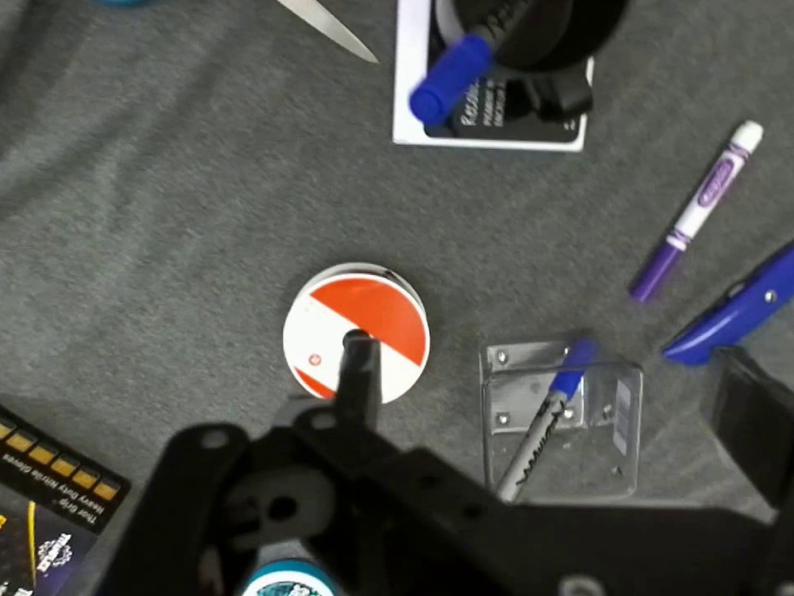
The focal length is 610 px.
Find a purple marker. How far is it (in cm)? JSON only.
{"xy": [697, 211], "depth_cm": 41.8}
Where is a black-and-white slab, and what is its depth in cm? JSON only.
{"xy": [495, 119], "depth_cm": 39.5}
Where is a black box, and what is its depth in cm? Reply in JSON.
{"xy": [2, 496], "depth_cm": 40.2}
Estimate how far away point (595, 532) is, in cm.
8.9
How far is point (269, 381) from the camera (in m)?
0.448
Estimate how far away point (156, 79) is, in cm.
38.0
